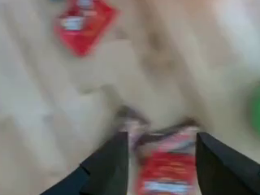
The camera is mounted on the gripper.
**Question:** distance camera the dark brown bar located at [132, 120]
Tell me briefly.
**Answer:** The depth is 13.2 inches.

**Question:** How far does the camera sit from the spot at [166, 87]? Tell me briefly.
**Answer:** It's 14.3 inches away.

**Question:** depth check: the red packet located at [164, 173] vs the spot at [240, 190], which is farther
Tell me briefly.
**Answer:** I think the red packet located at [164, 173].

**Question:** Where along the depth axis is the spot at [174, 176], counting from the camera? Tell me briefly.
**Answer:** It's about 13.7 inches away.

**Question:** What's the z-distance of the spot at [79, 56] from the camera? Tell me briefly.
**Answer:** That's 13.8 inches.

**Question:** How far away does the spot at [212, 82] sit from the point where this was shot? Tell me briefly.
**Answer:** 14.5 inches.

